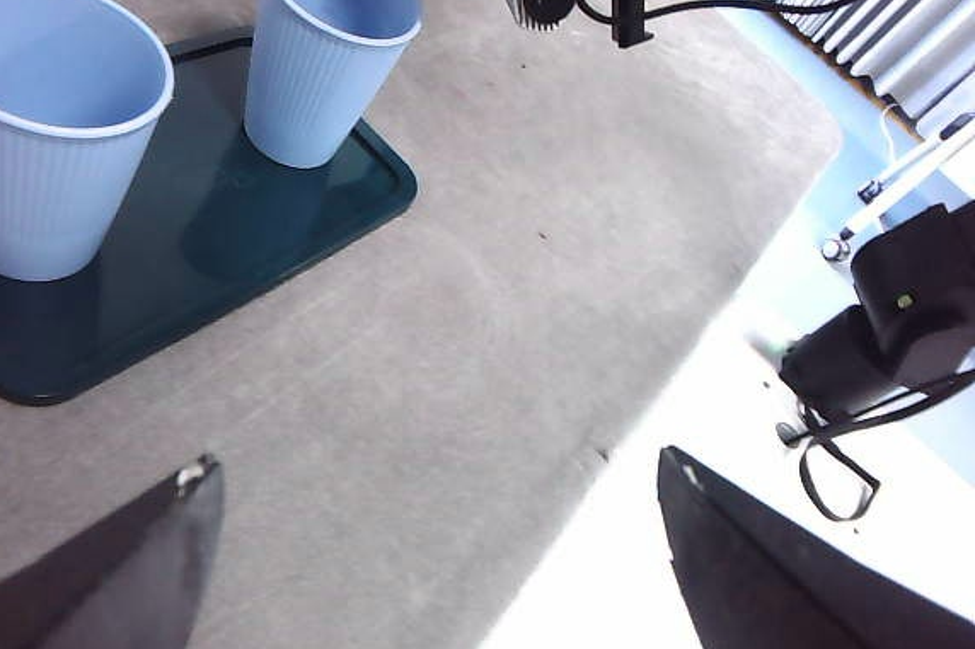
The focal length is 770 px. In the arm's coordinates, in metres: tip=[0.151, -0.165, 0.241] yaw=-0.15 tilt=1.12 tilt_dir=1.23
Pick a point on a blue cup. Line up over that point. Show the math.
Blue cup: at (329, 55)
Where the gripper would land: below the image
Offset right in the image ≈ -0.016 m
Offset up in the image ≈ 0.281 m
Image right, in the arm's axes = (cos(yaw), sin(yaw)) = (cos(-0.15), sin(-0.15)) = (0.989, -0.149)
Image up, in the arm's axes = (-sin(yaw), cos(yaw)) = (0.149, 0.989)
Move = offset right × image right + offset up × image up = -0.016 × (0.989, -0.149) + 0.281 × (0.149, 0.989) = (0.026, 0.280) m
Goal = tip + move = (0.151, -0.165) + (0.026, 0.280) = (0.177, 0.115) m
Distance to move = √(0.026² + 0.280²) = 0.281 m
Lined up before the move (within 0.02 m)? 0.281 ≥ 0.02, so no
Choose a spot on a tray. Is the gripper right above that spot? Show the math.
Tray: at (219, 222)
Where the gripper would land: below the image
Offset right in the image ≈ -0.047 m
Offset up in the image ≈ 0.241 m
Image right, in the arm's axes = (cos(yaw), sin(yaw)) = (cos(-0.15), sin(-0.15)) = (0.989, -0.149)
Image up, in the arm's axes = (-sin(yaw), cos(yaw)) = (0.149, 0.989)
Move = offset right × image right + offset up × image up = -0.047 × (0.989, -0.149) + 0.241 × (0.149, 0.989) = (-0.011, 0.245) m
Goal = tip + move = (0.151, -0.165) + (-0.011, 0.245) = (0.140, 0.080) m
Distance to move = √((-0.011)² + 0.245²) = 0.245 m
Lined up (within 0.02 m)? 0.245 ≥ 0.02, so no
